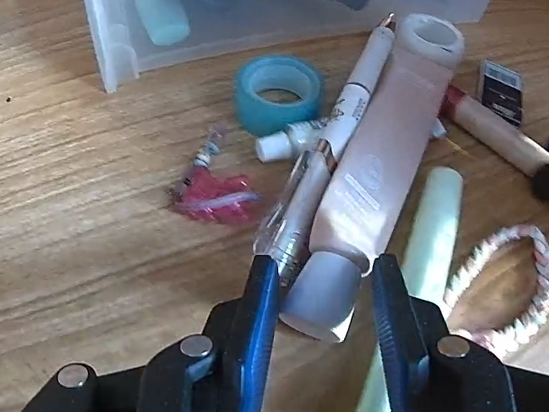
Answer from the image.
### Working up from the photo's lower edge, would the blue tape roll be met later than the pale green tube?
yes

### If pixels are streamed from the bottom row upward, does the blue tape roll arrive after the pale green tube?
yes

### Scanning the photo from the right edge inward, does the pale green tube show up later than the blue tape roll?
no

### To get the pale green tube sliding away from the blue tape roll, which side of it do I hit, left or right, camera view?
left

